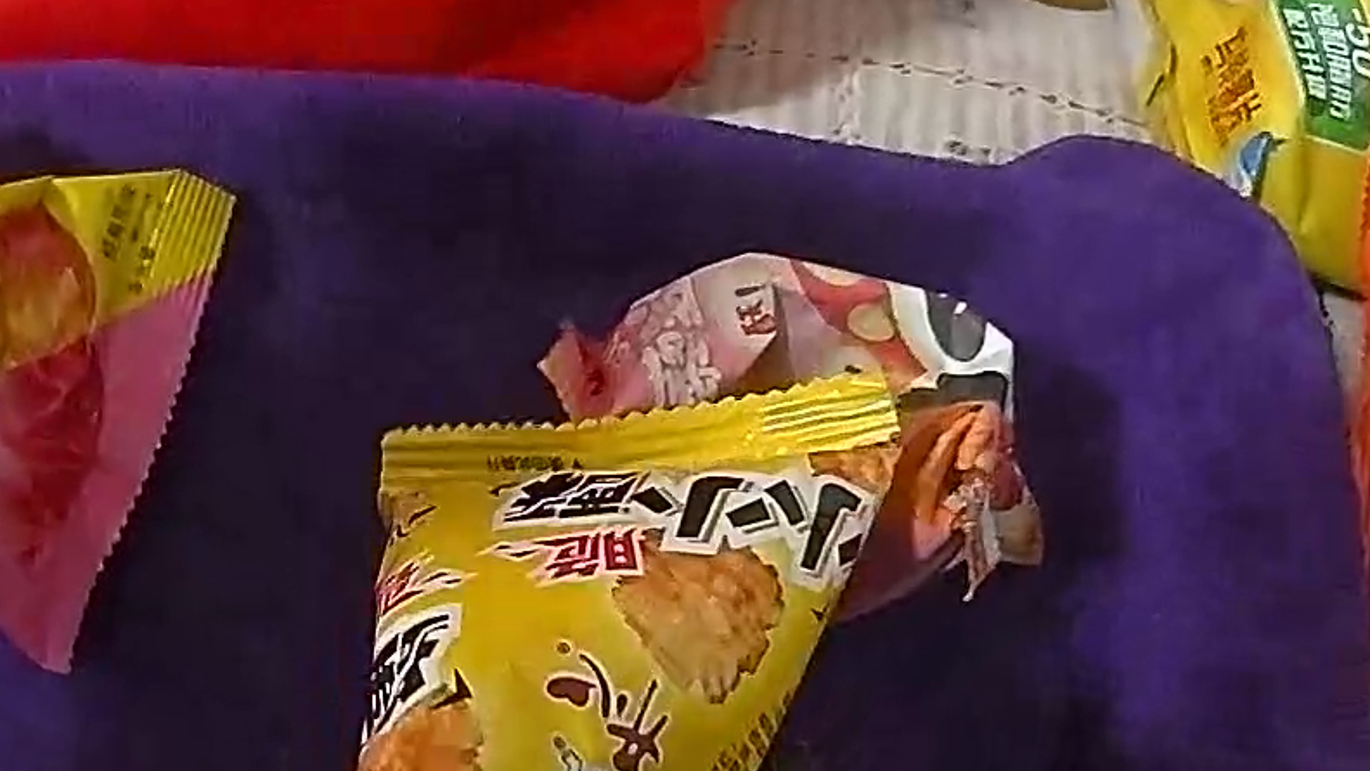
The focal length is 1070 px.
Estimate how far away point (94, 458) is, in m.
0.192
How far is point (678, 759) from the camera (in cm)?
9.5
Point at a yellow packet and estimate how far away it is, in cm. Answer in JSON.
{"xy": [588, 685], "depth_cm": 9.4}
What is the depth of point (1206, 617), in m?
0.149
